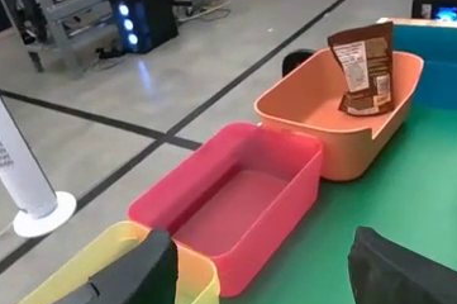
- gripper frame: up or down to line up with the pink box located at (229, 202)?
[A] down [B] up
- A
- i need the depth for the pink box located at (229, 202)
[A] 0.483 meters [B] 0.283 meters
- A
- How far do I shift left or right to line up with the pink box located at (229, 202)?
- left by 0.005 meters
